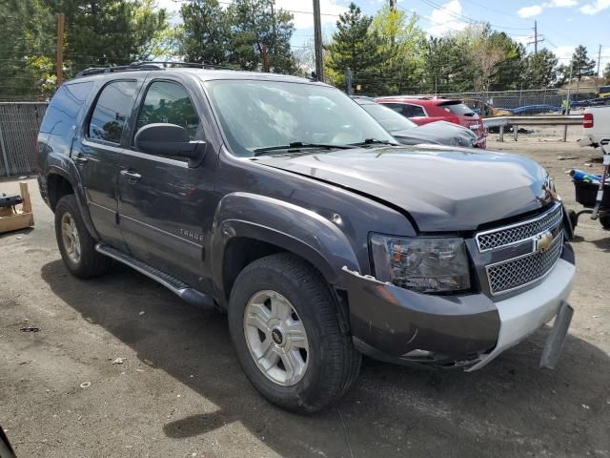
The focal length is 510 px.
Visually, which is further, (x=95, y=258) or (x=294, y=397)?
(x=95, y=258)

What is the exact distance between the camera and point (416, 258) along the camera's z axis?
90.9 inches

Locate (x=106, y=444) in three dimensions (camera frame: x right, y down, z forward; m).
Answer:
(-1.05, 1.13, 2.67)

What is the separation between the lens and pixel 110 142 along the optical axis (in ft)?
13.7

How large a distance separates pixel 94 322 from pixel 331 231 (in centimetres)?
266

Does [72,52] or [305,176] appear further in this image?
[72,52]

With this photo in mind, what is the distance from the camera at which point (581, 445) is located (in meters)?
2.59

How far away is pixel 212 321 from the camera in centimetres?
416

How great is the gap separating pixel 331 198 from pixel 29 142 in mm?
13944

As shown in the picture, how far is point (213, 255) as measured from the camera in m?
3.11

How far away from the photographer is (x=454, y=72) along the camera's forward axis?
185 feet

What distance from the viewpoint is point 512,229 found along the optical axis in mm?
2527

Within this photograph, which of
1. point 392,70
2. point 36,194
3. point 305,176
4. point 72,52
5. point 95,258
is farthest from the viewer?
point 392,70

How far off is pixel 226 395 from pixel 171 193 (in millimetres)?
1356

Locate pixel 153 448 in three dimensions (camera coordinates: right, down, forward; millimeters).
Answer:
(-782, 1138, 2629)

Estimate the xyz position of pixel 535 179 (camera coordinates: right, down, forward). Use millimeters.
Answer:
(1330, -284, 2934)

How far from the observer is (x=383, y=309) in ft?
7.54

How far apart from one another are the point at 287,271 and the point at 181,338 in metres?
1.59

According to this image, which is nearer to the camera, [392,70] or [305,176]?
[305,176]

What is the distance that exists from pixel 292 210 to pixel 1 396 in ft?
7.20

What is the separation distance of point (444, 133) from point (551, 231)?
3811mm

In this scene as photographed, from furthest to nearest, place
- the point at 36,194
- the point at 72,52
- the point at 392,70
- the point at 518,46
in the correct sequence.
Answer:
the point at 518,46 > the point at 392,70 > the point at 72,52 > the point at 36,194

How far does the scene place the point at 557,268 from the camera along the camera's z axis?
115 inches
